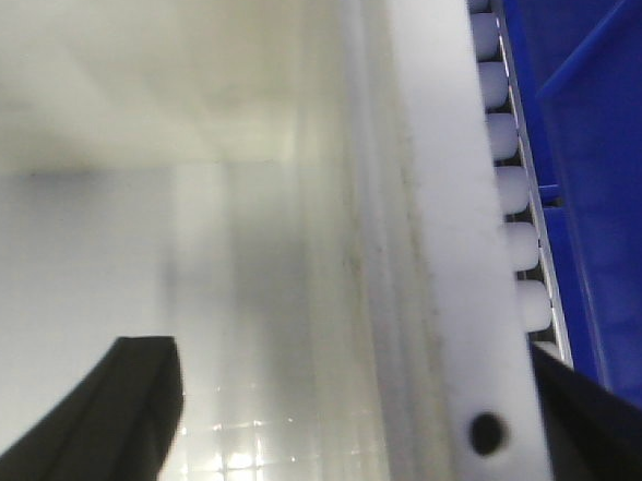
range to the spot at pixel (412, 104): 8.0cm.
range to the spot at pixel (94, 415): 8.7cm.
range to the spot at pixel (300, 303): 29.7cm.
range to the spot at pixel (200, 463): 27.9cm.
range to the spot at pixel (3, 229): 30.2cm.
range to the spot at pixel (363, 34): 9.5cm.
